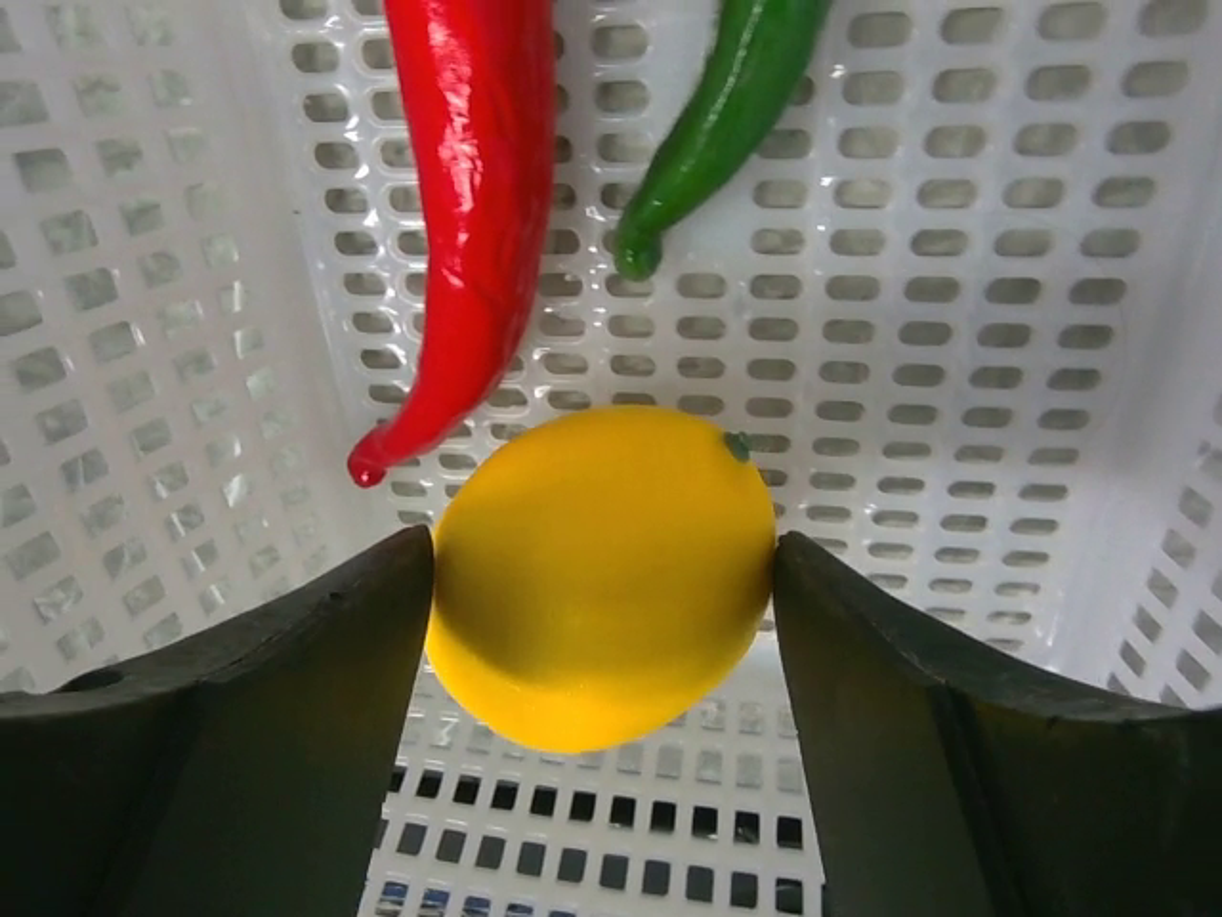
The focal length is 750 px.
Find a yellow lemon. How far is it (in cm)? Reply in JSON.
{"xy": [604, 549], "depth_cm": 12.9}
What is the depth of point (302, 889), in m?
0.091
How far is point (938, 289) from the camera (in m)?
0.153
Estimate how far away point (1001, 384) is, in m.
0.161
